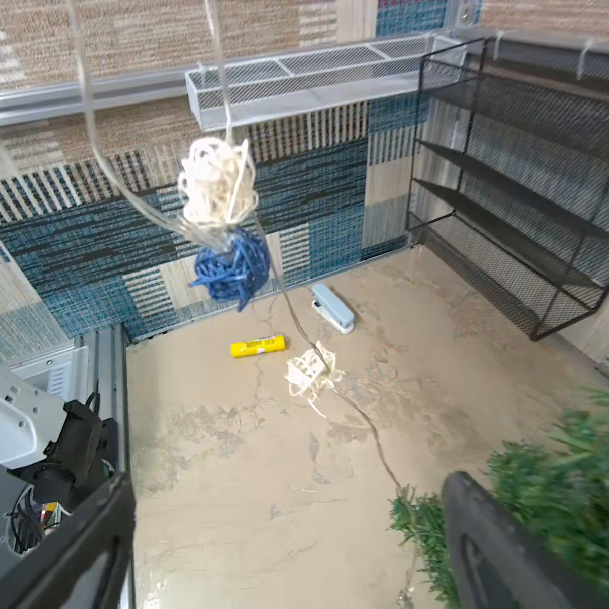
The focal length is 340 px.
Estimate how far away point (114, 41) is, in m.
0.464
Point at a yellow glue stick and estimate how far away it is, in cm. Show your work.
Pixel: (273, 343)
Edge pixels: (230, 351), (284, 341)
Size in pixels = sqrt((284 - 230)**2 + (351 - 341)**2) = 55 px
Actual size ~ 9.9 cm
Distance from the camera = focal length * actual size / size in pixels = 340 * 9.9 / 55 = 61.2 cm
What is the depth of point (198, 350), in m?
0.647
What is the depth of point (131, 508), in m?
0.094
